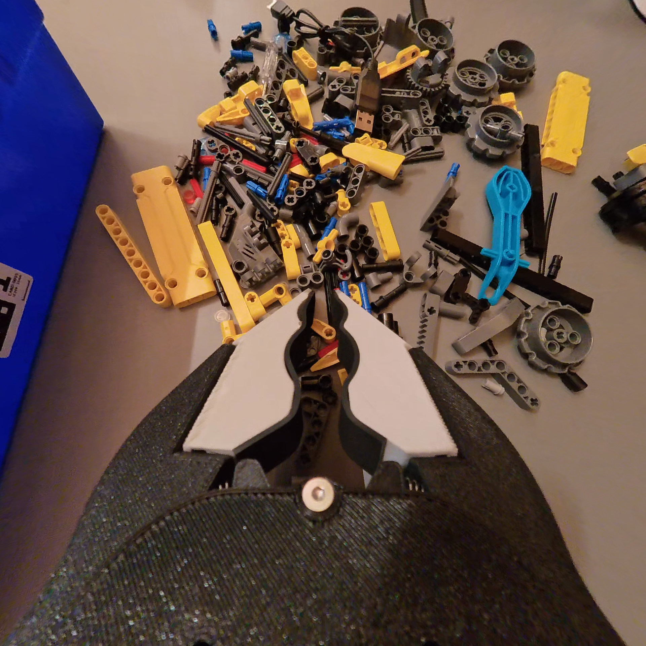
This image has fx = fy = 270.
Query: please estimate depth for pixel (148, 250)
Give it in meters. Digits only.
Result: 0.160
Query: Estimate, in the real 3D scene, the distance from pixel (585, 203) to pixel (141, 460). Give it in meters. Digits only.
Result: 0.281
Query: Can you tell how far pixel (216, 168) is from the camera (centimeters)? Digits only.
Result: 16.5
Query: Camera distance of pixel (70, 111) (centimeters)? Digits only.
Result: 14.8
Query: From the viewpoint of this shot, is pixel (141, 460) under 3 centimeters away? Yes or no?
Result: No
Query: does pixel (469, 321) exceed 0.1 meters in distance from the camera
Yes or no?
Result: Yes
